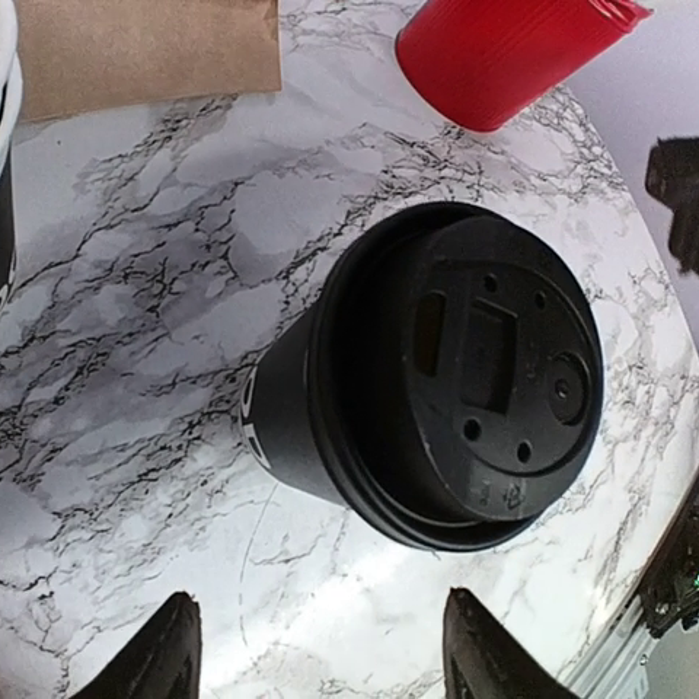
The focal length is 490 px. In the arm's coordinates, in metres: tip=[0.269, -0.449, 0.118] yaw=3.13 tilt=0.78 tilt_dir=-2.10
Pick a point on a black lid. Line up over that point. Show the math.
Black lid: at (463, 350)
Spot straight below the gripper: (206, 546)
Gap right in the picture: about 0.026 m
Gap up in the picture: about 0.054 m
Picture right, in the arm's axes = (cos(yaw), sin(yaw)) = (cos(3.13), sin(3.13)) = (-1.000, 0.012)
Picture up, in the arm's axes = (-sin(yaw), cos(yaw)) = (-0.012, -1.000)
Move = gap right * picture right + gap up * picture up = 0.026 * (-1.000, 0.012) + 0.054 * (-0.012, -1.000) = (-0.027, -0.054) m
Target = tip + move = (0.269, -0.449) + (-0.027, -0.054) = (0.242, -0.503) m
Distance to move = sqrt((-0.027)^2 + (-0.054)^2) = 0.060 m
Already lined up (within 0.02 m)? 0.060 >= 0.02, so no
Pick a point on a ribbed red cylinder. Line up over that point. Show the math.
Ribbed red cylinder: at (479, 58)
Spot straight below the gripper: (206, 546)
Gap right in the picture: about 0.142 m
Gap up in the picture: about 0.271 m
Picture right, in the arm's axes = (cos(yaw), sin(yaw)) = (cos(3.13), sin(3.13)) = (-1.000, 0.012)
Picture up, in the arm's axes = (-sin(yaw), cos(yaw)) = (-0.012, -1.000)
Move = gap right * picture right + gap up * picture up = 0.142 * (-1.000, 0.012) + 0.271 * (-0.012, -1.000) = (-0.145, -0.269) m
Target = tip + move = (0.269, -0.449) + (-0.145, -0.269) = (0.124, -0.718) m
Distance to move = sqrt((-0.145)^2 + (-0.269)^2) = 0.306 m
Already lined up (within 0.02 m)? 0.306 >= 0.02, so no
